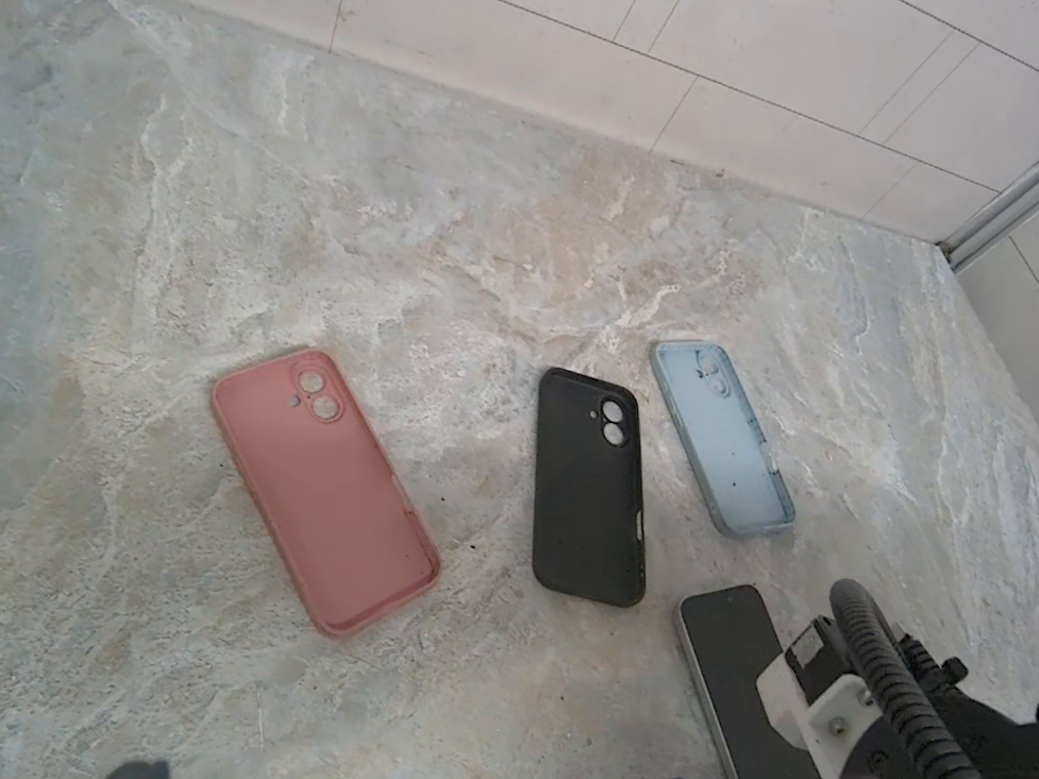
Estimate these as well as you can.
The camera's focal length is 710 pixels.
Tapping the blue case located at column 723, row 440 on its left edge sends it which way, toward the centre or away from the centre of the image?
away from the centre
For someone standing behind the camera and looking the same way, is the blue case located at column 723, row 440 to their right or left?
right
